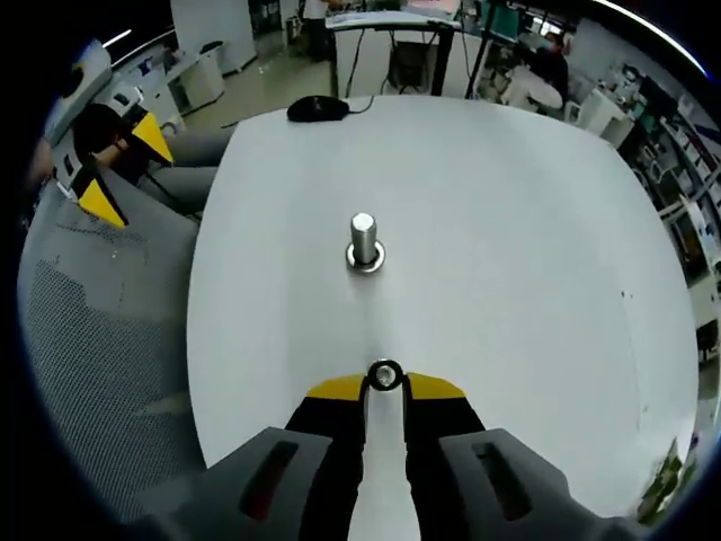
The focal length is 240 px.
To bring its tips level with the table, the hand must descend 6.6 centimetres.
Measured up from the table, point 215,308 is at 0.0 centimetres.
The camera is 20.4 centimetres above the table.
